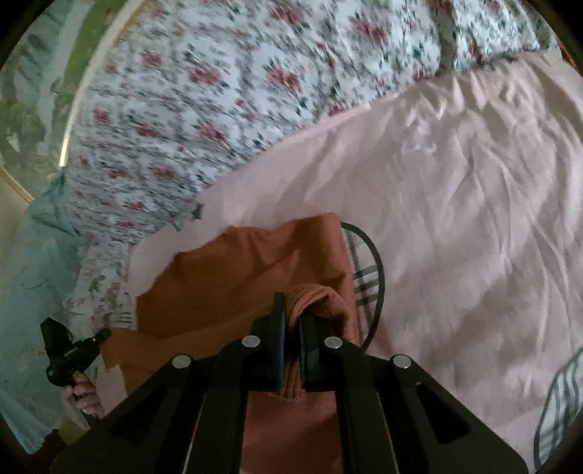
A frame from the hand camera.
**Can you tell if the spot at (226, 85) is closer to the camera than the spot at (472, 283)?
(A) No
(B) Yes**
A

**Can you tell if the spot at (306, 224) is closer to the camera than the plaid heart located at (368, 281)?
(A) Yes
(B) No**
B

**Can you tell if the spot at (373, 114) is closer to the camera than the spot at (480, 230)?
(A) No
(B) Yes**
A

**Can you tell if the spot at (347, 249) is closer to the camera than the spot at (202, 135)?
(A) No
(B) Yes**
B

